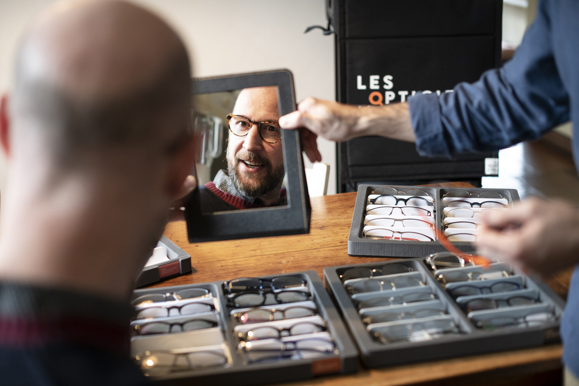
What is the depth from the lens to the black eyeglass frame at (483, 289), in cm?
118.6
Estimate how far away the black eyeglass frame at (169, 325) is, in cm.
107.5
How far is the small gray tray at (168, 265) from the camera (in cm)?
136.2
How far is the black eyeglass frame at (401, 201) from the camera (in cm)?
170.0
